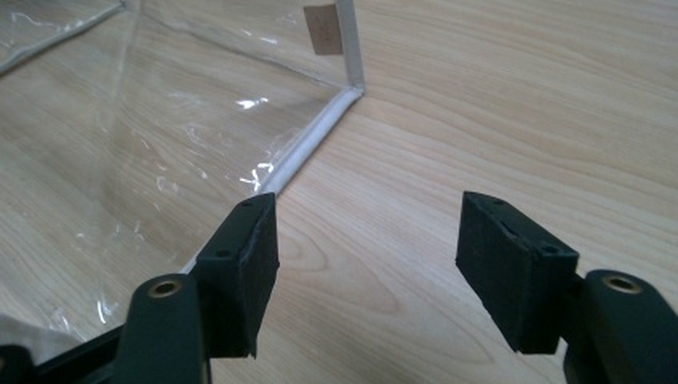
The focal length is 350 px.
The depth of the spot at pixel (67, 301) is one hundred fifty-four millimetres.
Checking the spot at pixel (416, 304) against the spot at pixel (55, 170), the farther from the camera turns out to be the spot at pixel (55, 170).
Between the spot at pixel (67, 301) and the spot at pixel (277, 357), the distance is ninety-nine millimetres.
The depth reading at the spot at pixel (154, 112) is two hundred twenty-nine millimetres.
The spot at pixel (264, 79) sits two hundred forty-six millimetres from the camera.
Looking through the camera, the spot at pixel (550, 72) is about two hundred forty-one millimetres away.
